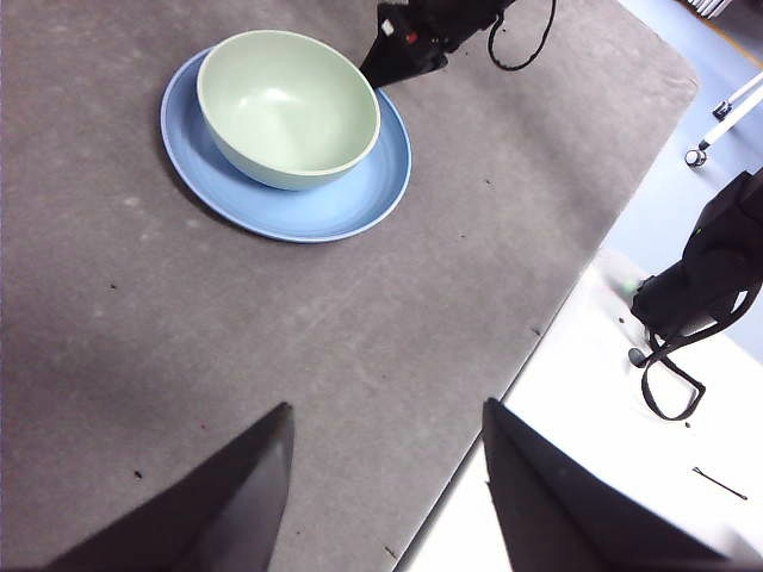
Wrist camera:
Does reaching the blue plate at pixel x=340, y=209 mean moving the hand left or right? Confirmed: left.
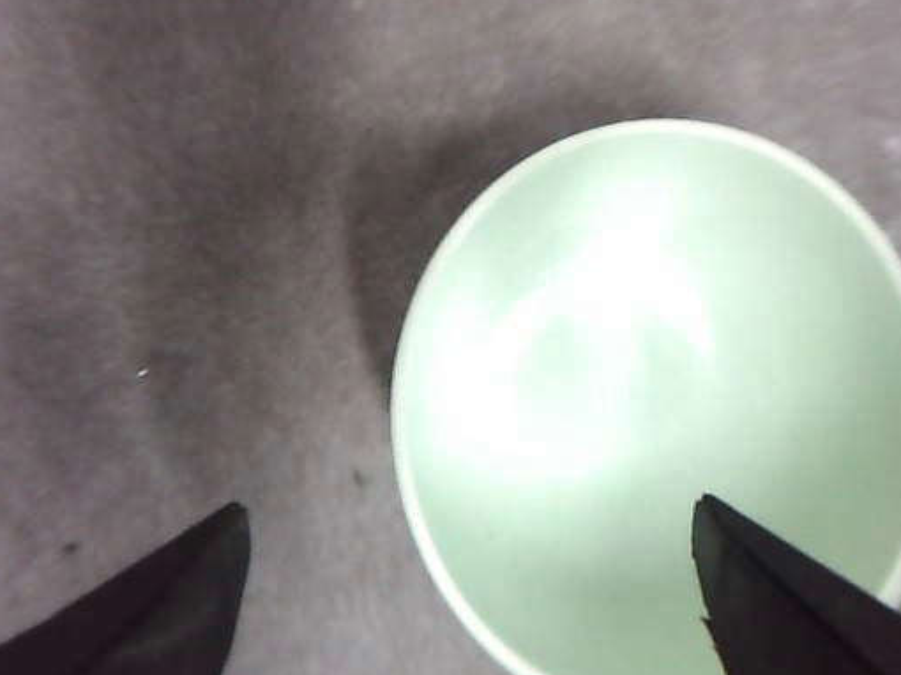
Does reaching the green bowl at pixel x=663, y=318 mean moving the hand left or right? Confirmed: right.
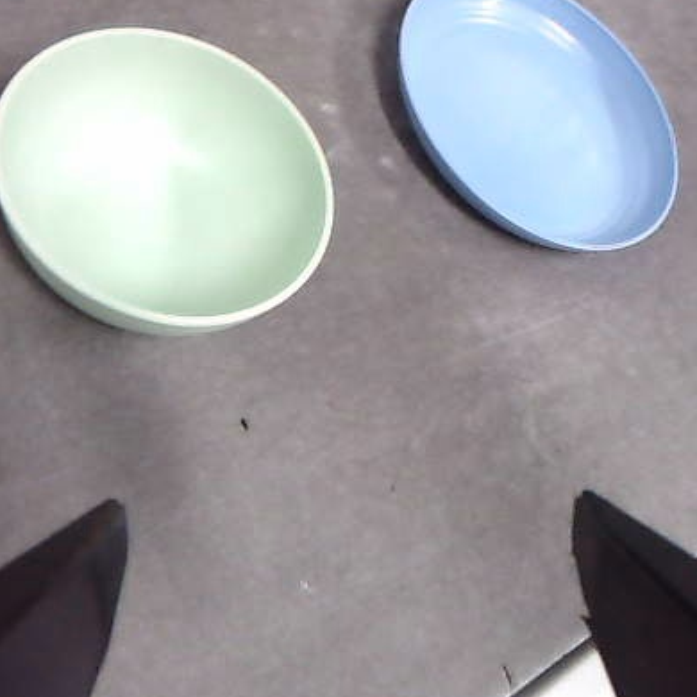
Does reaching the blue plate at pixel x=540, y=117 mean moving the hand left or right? Confirmed: right.
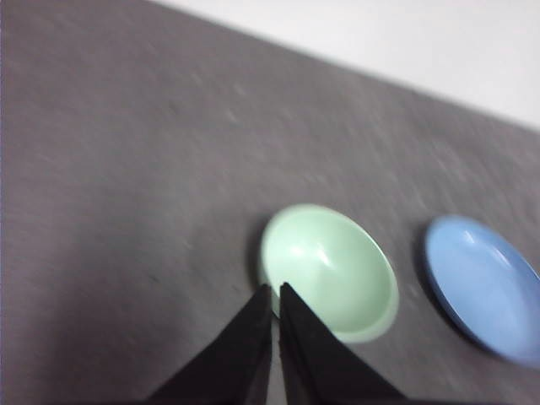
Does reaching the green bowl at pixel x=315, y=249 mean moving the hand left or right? Confirmed: right.
